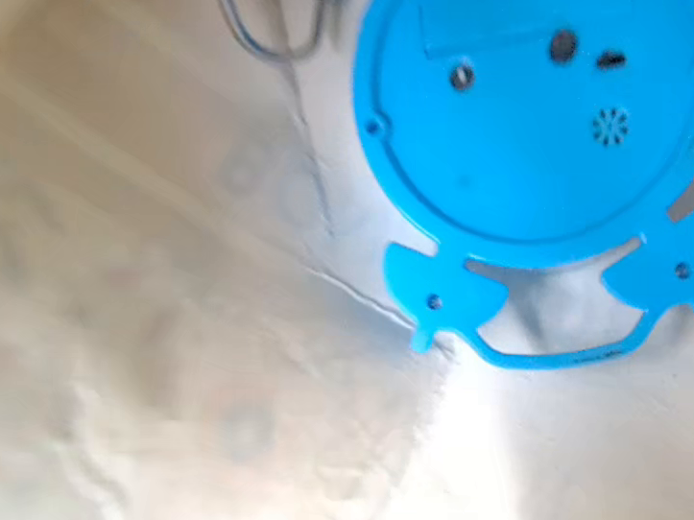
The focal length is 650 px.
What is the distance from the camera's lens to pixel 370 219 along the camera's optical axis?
0.758 feet

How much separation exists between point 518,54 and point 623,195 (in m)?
0.048

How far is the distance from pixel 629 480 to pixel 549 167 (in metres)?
0.098

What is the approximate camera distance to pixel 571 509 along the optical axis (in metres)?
0.199

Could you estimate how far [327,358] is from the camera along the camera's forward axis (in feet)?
0.671

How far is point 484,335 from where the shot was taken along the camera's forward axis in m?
0.200

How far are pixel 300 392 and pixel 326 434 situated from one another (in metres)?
0.014

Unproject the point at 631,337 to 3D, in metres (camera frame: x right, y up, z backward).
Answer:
(0.079, -0.020, -0.170)

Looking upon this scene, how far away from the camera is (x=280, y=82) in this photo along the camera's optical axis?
0.250 m

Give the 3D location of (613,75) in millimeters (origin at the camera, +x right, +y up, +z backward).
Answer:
(74, 47, -175)

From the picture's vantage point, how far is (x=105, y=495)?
171mm

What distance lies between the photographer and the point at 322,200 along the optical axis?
236 millimetres

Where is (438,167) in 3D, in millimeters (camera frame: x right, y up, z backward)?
(28, 25, -191)

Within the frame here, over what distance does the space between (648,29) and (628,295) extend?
0.068 meters

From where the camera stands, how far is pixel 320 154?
242mm

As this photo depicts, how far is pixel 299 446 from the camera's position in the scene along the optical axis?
19.1 centimetres
